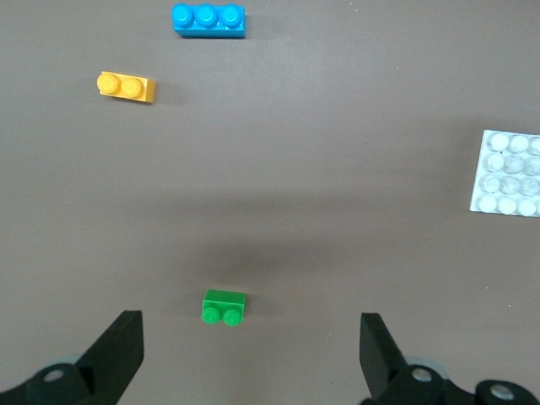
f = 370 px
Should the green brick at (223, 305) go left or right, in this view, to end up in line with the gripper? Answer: right
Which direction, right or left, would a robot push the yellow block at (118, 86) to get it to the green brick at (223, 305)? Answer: right
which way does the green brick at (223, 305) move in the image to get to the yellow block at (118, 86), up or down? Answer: up
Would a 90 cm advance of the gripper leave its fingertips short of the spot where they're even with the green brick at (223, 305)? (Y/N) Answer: N
